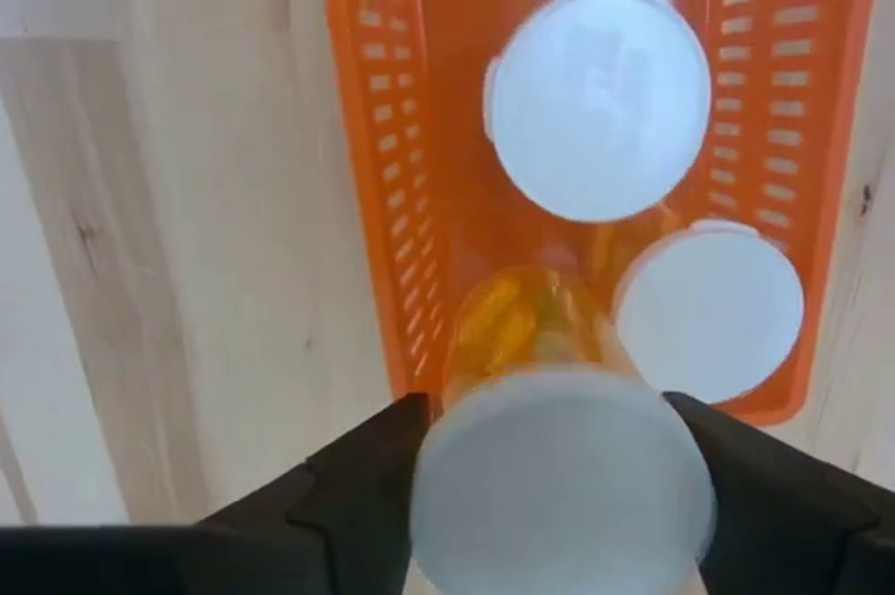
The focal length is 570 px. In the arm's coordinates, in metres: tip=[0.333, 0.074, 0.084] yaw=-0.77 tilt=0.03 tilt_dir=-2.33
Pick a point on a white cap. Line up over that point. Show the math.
White cap: pixel (565, 489)
Where the gripper would land: (546, 411)
Offset right in the picture ≈ -0.001 m
Offset up in the picture ≈ 0.009 m, ignoring height (the point only appears below the landing spot because of the viewpoint)
Picture right, in the arm's axes = (cos(yaw), sin(yaw)) = (cos(-0.77), sin(-0.77)) = (0.718, -0.696)
Picture up, in the arm's axes = (-sin(yaw), cos(yaw)) = (0.696, 0.718)
Move = offset right × picture right + offset up × picture up = -0.001 × (0.718, -0.696) + 0.009 × (0.696, 0.718) = (0.006, 0.007) m
Target = tip + move = (0.333, 0.074) + (0.006, 0.007) = (0.339, 0.081) m
Distance to move = √(0.006² + 0.007²) = 0.009 m
Already lined up (within 0.02 m)? 0.009 < 0.02, so yes
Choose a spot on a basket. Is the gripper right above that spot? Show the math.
Basket: pixel (457, 227)
Where the gripper would land: (546, 411)
Offset right in the picture ≈ -0.023 m
Offset up in the picture ≈ 0.014 m
Picture right, in the arm's axes = (cos(yaw), sin(yaw)) = (cos(-0.77), sin(-0.77)) = (0.718, -0.696)
Picture up, in the arm's axes = (-sin(yaw), cos(yaw)) = (0.696, 0.718)
Move = offset right × picture right + offset up × picture up = -0.023 × (0.718, -0.696) + 0.014 × (0.696, 0.718) = (-0.007, 0.026) m
Target = tip + move = (0.333, 0.074) + (-0.007, 0.026) = (0.326, 0.100) m
Distance to move = √((-0.007)² + 0.026²) = 0.027 m
Lined up (within 0.02 m)? 0.027 ≥ 0.02, so no
